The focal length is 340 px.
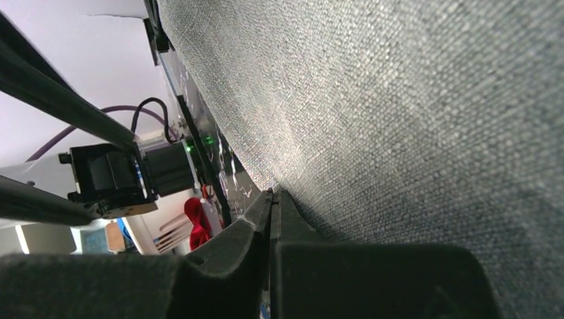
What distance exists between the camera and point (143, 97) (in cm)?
68.0

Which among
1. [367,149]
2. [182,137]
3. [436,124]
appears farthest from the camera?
[182,137]

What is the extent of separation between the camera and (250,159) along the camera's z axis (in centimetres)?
16.9

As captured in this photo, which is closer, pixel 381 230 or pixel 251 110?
pixel 381 230

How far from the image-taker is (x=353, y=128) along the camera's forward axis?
8.3 cm

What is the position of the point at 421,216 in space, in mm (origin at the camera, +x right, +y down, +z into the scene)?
(29, 12, 70)

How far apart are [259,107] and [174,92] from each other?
38.9cm

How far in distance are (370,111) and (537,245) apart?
4.0 centimetres

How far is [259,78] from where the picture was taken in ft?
0.424

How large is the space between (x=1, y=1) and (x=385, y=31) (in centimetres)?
59.9

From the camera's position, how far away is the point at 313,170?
109mm

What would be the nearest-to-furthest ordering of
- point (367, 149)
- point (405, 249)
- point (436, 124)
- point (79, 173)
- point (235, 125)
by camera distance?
point (405, 249)
point (436, 124)
point (367, 149)
point (235, 125)
point (79, 173)

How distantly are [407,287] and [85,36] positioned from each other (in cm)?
64.3

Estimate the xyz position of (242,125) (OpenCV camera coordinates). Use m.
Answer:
(-0.019, -0.017, 0.164)

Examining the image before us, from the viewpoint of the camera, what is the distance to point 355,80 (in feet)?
0.254

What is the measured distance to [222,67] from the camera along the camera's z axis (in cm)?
16.3

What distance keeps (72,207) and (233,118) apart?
0.082m

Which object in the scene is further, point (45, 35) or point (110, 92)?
point (110, 92)

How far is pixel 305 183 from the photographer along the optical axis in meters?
0.118

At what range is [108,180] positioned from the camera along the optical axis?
1.221 ft

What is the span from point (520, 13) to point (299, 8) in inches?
2.26

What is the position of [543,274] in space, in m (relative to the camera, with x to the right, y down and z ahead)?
(0.041, 0.018, 0.052)

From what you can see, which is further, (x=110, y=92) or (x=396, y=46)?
(x=110, y=92)
